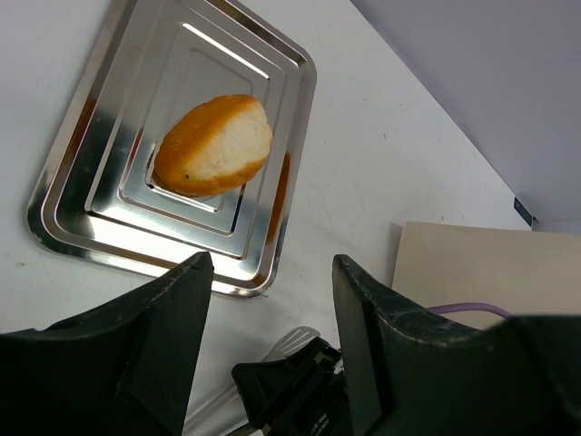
The camera is separated from point x=418, y=166 by 65.3 centimeters.
Of point x=545, y=310 and point x=560, y=162, the one with the larger depth is point x=560, y=162.
From where the picture was taken, point x=105, y=308 is about 8.9 centimeters away.
In the real scene, point x=288, y=208 and point x=105, y=308 are separated by 38.1 centimeters, point to point.
The camera sees point x=229, y=286 at a depth of 40.5 centimeters.
For point x=288, y=208 versus point x=48, y=94, the deeper object is point x=288, y=208.
Straight-line distance, point x=48, y=94 to point x=560, y=162: 92.5 centimeters.
